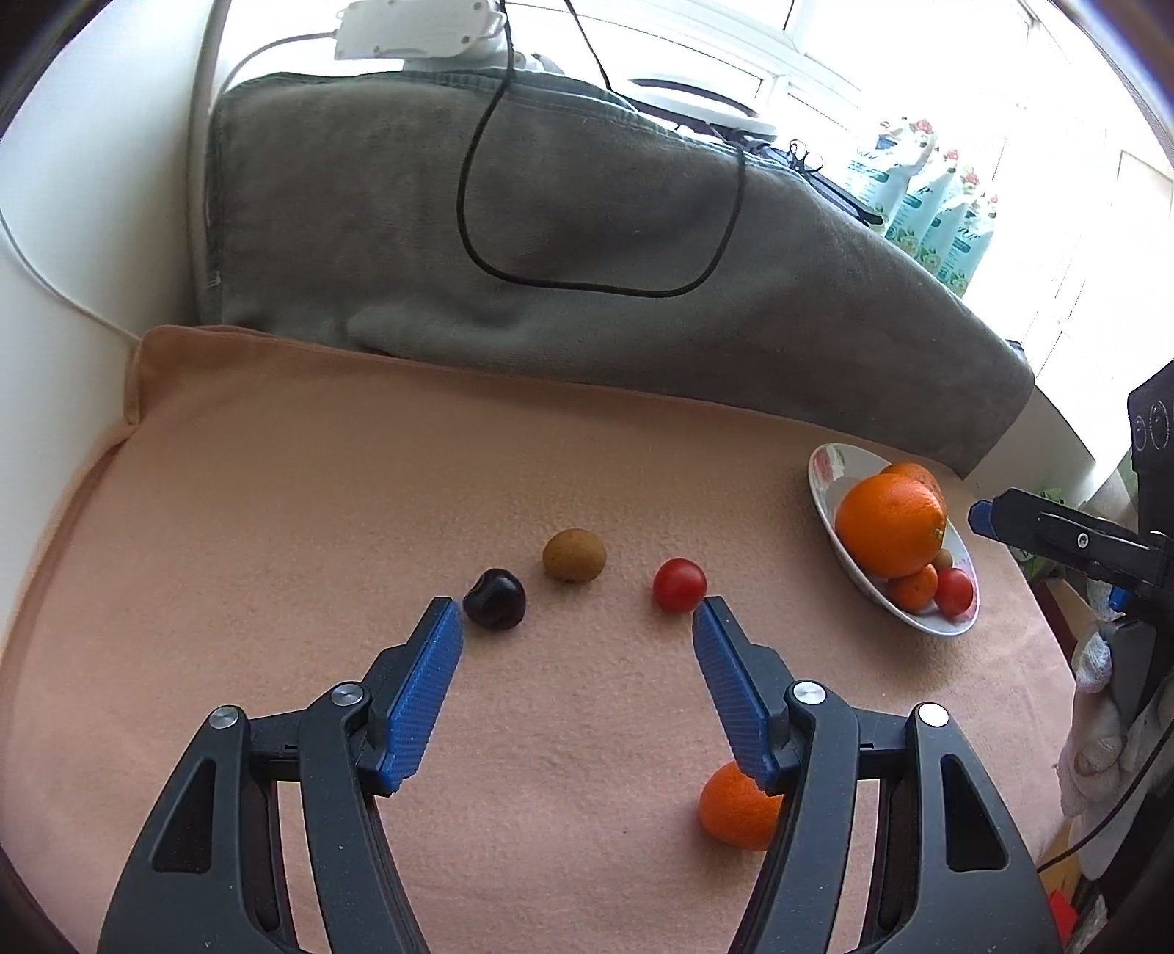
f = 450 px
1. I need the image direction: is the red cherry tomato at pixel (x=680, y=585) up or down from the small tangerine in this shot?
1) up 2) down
1
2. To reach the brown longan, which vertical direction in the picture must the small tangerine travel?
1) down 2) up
2
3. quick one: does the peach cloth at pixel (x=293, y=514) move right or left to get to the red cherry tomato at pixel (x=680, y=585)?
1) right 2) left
1
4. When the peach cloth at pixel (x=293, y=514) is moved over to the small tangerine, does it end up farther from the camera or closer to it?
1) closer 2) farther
1
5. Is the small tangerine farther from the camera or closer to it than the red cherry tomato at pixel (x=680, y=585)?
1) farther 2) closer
2
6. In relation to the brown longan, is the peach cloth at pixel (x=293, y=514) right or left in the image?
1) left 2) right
1
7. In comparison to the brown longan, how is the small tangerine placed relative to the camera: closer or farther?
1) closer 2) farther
1
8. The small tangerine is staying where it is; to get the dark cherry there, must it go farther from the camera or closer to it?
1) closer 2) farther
1
